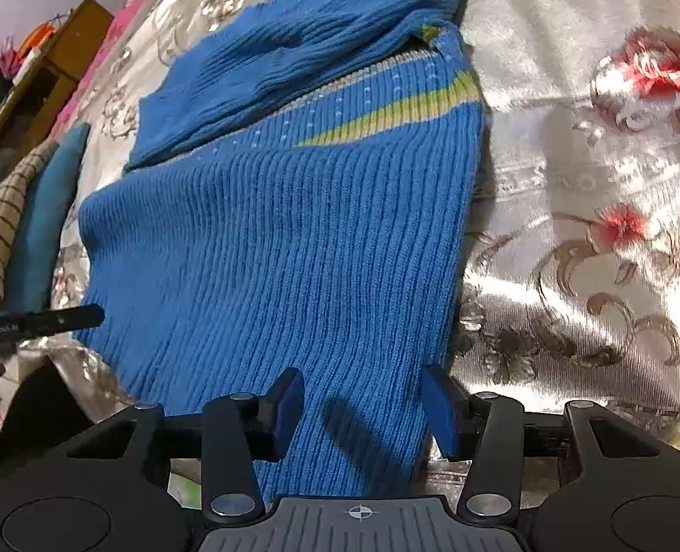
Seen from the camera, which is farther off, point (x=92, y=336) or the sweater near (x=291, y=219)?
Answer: point (x=92, y=336)
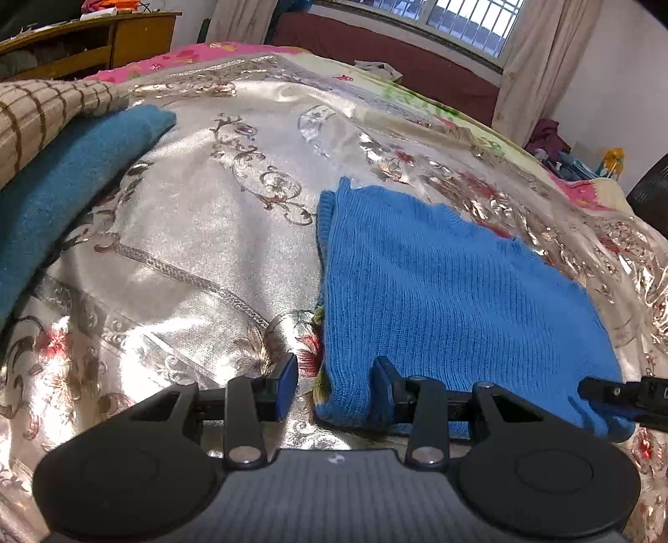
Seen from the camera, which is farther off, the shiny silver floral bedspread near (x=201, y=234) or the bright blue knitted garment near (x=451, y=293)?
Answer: bright blue knitted garment
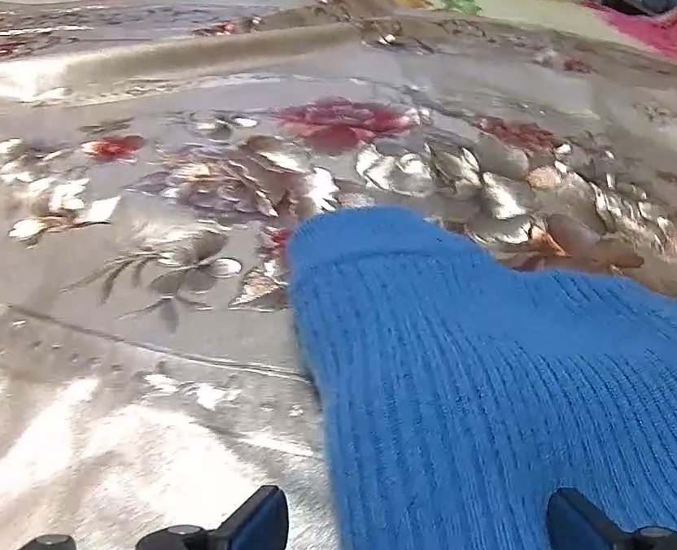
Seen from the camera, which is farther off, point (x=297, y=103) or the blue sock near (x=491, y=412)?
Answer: point (x=297, y=103)
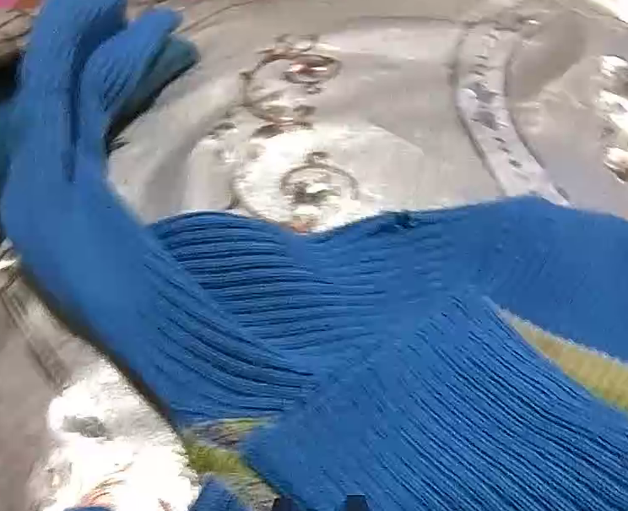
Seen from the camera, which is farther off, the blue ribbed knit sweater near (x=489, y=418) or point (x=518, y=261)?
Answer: point (x=518, y=261)
